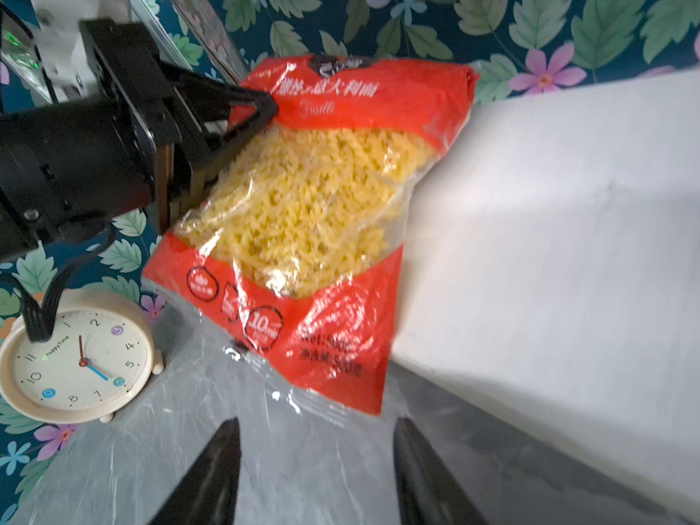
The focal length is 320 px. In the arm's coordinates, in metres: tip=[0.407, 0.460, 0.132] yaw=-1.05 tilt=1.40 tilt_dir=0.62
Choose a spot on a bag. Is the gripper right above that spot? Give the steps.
Bag: at (285, 253)
Spot straight below the gripper: (373, 486)
Error right in the image ≈ -0.017 m
Error up in the image ≈ 0.095 m
Image right, in the arm's axes = (cos(yaw), sin(yaw)) = (cos(-1.05), sin(-1.05)) = (0.498, -0.867)
Image up, in the arm's axes = (-sin(yaw), cos(yaw)) = (0.867, 0.498)
Move = error right * image right + error up * image up = -0.017 * (0.498, -0.867) + 0.095 * (0.867, 0.498) = (0.074, 0.062) m
New position = tip + move = (0.407, 0.460) + (0.074, 0.062) = (0.481, 0.522) m
Distance to move = sqrt(0.074^2 + 0.062^2) = 0.097 m
Lined up (within 0.02 m)? 0.097 >= 0.02, so no
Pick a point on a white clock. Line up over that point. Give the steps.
White clock: at (71, 378)
Spot straight below the gripper: (373, 486)
Error right in the image ≈ -0.298 m
Error up in the image ≈ 0.132 m
Image right, in the arm's axes = (cos(yaw), sin(yaw)) = (cos(-1.05), sin(-1.05)) = (0.498, -0.867)
Image up, in the arm's axes = (-sin(yaw), cos(yaw)) = (0.867, 0.498)
Move = error right * image right + error up * image up = -0.298 * (0.498, -0.867) + 0.132 * (0.867, 0.498) = (-0.034, 0.324) m
New position = tip + move = (0.407, 0.460) + (-0.034, 0.324) = (0.373, 0.784) m
Distance to move = sqrt((-0.034)^2 + 0.324^2) = 0.326 m
Already lined up (within 0.02 m)? 0.326 >= 0.02, so no
